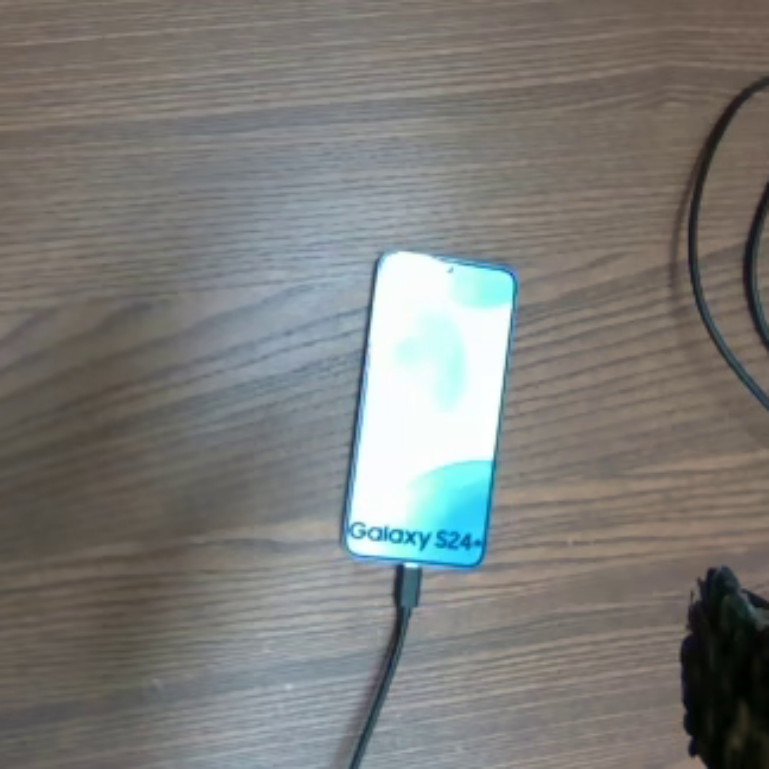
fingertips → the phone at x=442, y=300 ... 32 cm
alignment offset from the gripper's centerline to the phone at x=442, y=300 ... right by 6 cm, down by 8 cm
